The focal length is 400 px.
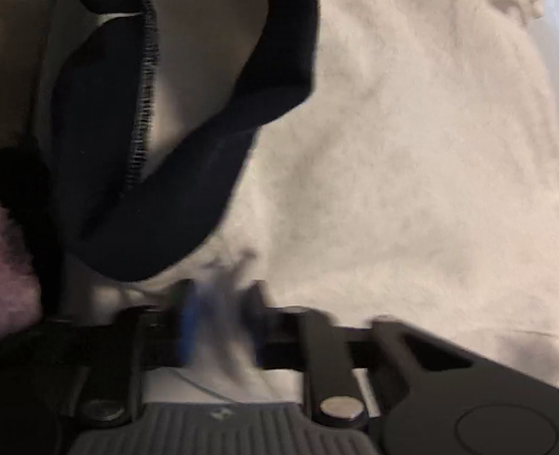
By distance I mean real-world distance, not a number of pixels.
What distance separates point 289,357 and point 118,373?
4.0cm

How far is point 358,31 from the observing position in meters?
0.222

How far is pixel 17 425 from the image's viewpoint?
46 mm

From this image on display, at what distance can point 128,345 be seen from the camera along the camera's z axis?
7.5cm

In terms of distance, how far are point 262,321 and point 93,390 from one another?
0.049 m

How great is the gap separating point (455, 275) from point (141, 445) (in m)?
0.257

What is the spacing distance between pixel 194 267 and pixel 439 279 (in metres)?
0.180

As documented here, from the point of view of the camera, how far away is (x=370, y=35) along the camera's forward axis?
0.228m

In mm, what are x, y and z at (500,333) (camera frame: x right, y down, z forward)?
(169, 82, 271)

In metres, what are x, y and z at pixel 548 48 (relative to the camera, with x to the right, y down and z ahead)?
(0.581, -0.348, 0.664)

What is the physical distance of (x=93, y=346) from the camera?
7.6 centimetres

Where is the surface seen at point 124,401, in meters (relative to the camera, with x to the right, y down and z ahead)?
(-0.023, 0.028, 0.058)

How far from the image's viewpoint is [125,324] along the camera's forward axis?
84 millimetres

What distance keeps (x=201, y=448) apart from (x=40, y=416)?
2.5cm

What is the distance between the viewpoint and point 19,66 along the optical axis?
0.576 meters

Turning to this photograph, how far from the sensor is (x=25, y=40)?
58.1cm

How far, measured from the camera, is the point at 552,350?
26.0 centimetres

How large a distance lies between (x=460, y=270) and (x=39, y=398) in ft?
0.887
